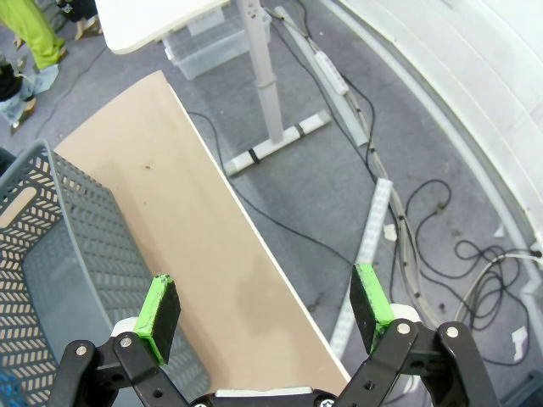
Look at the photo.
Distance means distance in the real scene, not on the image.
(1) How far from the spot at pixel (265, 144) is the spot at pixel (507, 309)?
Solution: The distance is about 130 cm.
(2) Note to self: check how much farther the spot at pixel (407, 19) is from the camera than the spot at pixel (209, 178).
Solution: Around 75 cm deeper.
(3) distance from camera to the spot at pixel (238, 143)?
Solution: Close to 133 cm.
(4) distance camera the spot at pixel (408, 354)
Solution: Around 8 cm.
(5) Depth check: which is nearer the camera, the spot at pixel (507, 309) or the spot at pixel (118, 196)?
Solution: The spot at pixel (118, 196) is closer to the camera.
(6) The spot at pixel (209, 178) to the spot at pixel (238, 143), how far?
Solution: Just about 103 cm.
